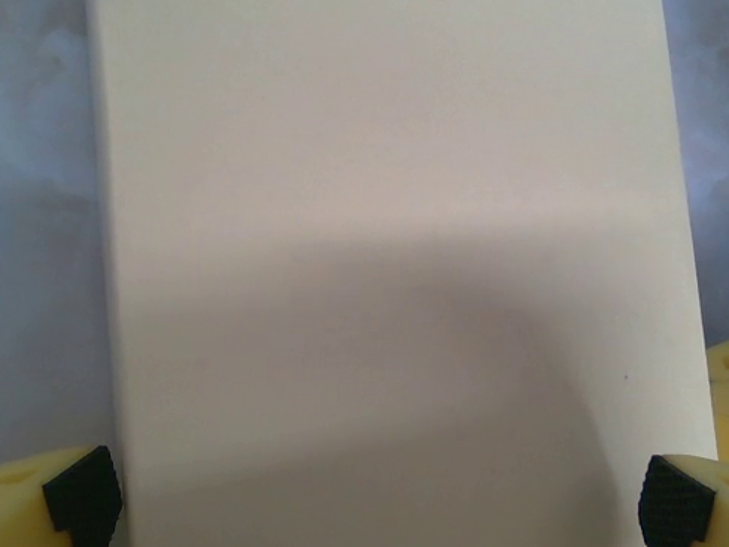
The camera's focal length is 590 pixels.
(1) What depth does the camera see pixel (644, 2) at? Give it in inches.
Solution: About 4.5 inches.
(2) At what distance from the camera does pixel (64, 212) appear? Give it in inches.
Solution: About 4.2 inches.
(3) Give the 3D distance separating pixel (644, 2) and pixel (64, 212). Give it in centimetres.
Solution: About 11.8 centimetres.
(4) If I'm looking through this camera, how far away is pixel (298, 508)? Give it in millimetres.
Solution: About 85 millimetres.
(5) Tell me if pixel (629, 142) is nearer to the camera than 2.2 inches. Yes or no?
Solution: No.
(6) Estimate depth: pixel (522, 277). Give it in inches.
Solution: About 3.9 inches.
